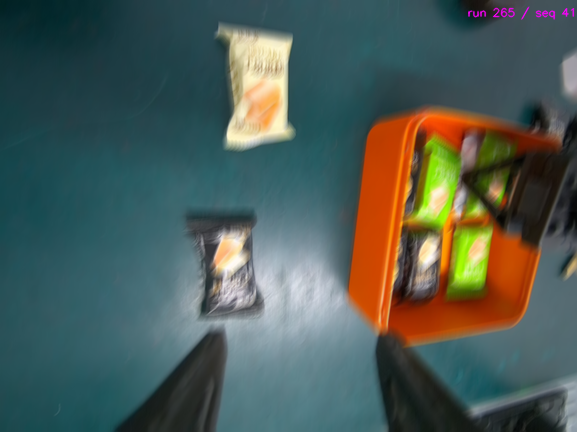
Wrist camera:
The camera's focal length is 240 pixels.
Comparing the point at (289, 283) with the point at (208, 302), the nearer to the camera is the point at (208, 302).
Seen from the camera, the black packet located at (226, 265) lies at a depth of 19.5 centimetres.
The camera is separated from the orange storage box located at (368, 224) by 21.4 centimetres.
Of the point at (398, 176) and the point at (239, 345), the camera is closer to the point at (398, 176).
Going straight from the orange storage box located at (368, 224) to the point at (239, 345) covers 15.7 centimetres.
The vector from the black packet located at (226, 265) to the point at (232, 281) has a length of 1.4 centimetres.
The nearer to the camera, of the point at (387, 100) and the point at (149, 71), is the point at (149, 71).
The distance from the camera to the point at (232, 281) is 19.9 centimetres.
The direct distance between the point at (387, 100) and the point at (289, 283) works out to 18.6 centimetres.
